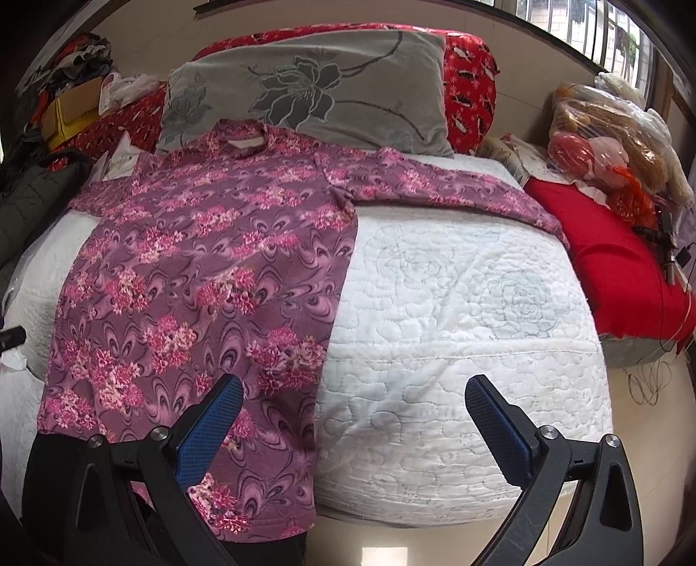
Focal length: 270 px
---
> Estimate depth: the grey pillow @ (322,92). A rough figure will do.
The camera is 381 millimeters from the grey pillow @ (322,92).
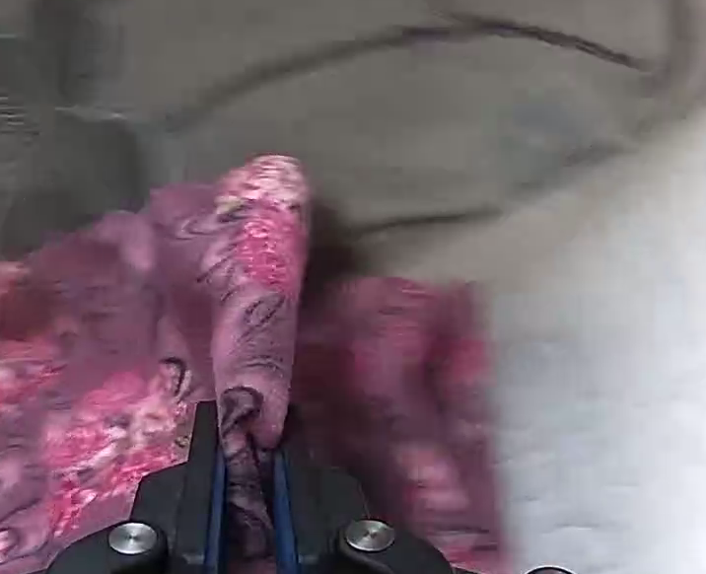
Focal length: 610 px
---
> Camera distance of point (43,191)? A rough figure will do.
Around 231 millimeters.
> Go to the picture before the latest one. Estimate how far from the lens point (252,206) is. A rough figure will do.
Estimated at 305 millimeters.
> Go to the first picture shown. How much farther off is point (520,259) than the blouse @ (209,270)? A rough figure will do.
That's about 46 millimeters.
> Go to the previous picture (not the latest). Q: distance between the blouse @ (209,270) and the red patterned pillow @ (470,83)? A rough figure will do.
I'd say 643 millimeters.
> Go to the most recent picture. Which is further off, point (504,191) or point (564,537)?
Looks like point (504,191).
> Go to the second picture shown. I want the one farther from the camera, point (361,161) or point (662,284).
My answer is point (361,161).
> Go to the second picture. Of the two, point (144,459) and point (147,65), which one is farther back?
That would be point (147,65).
